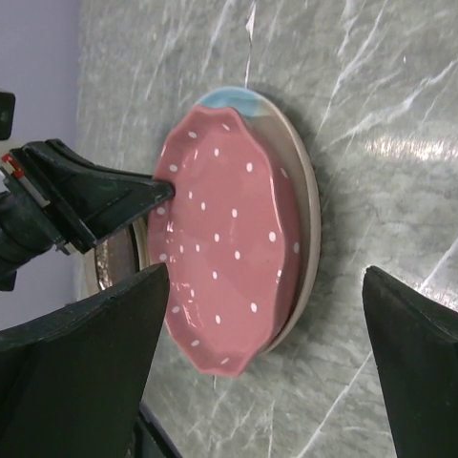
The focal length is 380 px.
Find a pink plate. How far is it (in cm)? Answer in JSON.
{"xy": [225, 238], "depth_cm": 28.0}
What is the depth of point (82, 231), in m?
0.320
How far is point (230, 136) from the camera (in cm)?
26.9
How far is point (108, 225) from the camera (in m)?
0.334
